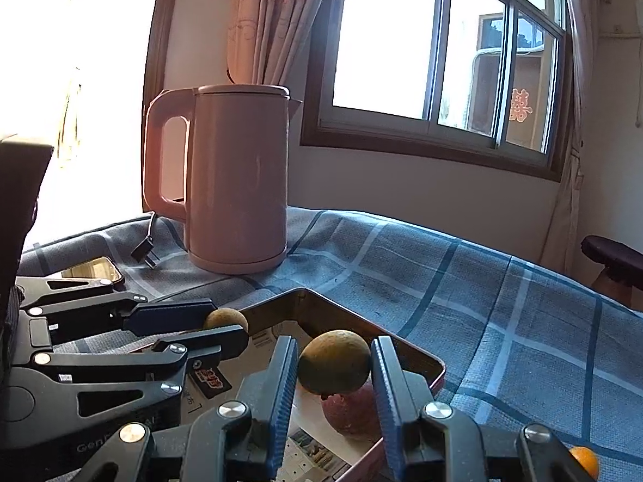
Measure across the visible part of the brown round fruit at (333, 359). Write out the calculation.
True size: about 2.4 cm
Edges: (333, 330), (333, 394)
Size in pixels = 394 - 330 = 64 px
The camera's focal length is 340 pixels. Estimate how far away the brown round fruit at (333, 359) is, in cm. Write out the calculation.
Depth = focal length * true size / size in pixels = 340 * 2.4 / 64 = 12.8 cm
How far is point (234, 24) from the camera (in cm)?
81.3
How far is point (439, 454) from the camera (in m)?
0.07
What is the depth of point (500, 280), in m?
0.36
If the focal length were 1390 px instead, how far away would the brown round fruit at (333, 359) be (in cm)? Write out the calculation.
Depth = focal length * true size / size in pixels = 1390 * 2.4 / 64 = 52.1 cm
